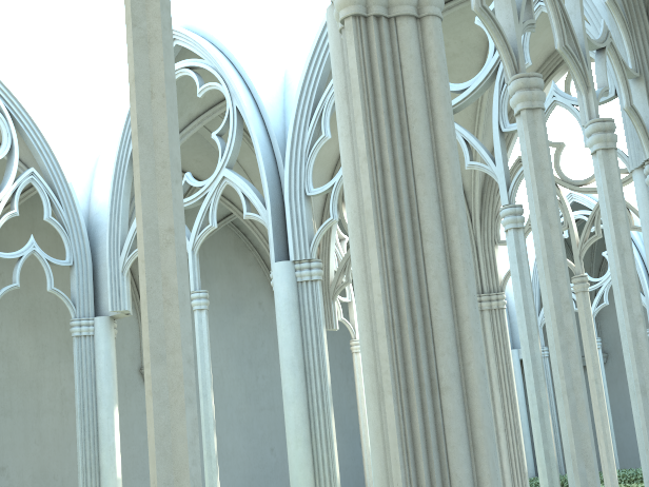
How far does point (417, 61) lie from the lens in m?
4.71

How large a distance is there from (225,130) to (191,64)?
1134 millimetres

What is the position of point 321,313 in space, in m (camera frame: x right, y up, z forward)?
(-0.03, -0.82, 10.95)

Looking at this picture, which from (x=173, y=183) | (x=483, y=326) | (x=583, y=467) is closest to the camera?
(x=173, y=183)

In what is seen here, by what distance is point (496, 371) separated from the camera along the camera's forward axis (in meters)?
14.4

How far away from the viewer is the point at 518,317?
367 inches

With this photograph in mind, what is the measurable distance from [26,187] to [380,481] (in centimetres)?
1389

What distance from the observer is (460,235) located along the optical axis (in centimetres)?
450

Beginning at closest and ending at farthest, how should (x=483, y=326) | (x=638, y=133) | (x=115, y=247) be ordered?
(x=638, y=133) → (x=115, y=247) → (x=483, y=326)

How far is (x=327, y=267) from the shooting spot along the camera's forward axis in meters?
16.9

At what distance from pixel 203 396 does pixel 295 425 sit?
5.92ft

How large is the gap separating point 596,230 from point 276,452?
433 inches

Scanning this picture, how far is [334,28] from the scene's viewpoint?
5.05 meters

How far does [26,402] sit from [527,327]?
11.1m

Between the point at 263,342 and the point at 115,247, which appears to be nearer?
the point at 115,247

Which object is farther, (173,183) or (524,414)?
(524,414)

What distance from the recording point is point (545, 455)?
8.90 metres

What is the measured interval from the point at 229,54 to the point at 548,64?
519cm

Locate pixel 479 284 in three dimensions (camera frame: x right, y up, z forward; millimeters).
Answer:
(2471, -645, 14741)

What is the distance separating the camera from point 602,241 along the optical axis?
2625cm

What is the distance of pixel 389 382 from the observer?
14.0 ft

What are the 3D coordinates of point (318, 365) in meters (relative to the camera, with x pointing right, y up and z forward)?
(-0.07, -1.41, 10.82)
